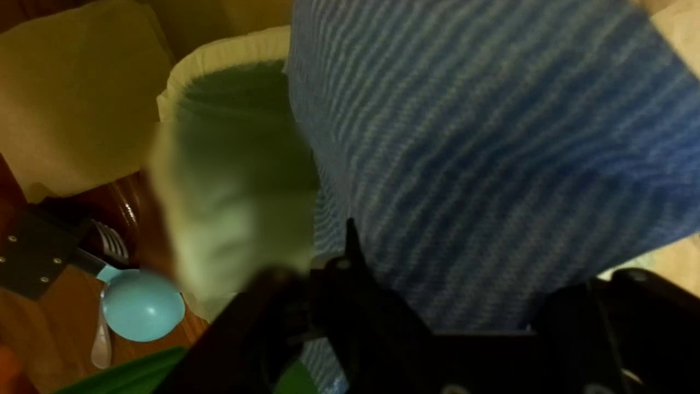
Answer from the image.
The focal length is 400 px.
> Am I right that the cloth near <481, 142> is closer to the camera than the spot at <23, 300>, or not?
Yep
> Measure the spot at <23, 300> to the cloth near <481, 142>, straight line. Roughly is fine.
20in
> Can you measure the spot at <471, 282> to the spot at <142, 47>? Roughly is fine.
13in
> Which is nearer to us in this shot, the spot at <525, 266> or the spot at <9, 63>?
The spot at <525, 266>
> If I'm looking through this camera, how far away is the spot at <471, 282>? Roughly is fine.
4in
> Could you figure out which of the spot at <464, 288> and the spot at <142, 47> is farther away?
The spot at <142, 47>
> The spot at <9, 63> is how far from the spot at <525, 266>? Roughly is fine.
15in
